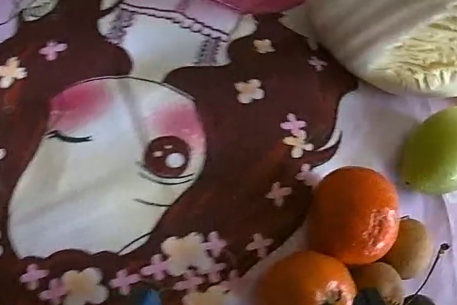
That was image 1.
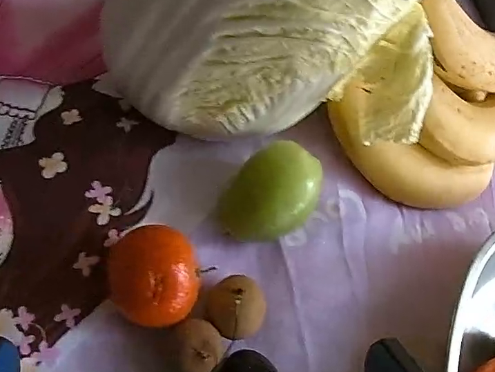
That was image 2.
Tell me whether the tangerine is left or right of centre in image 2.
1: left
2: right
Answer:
1
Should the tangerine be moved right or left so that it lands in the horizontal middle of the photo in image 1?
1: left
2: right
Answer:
1
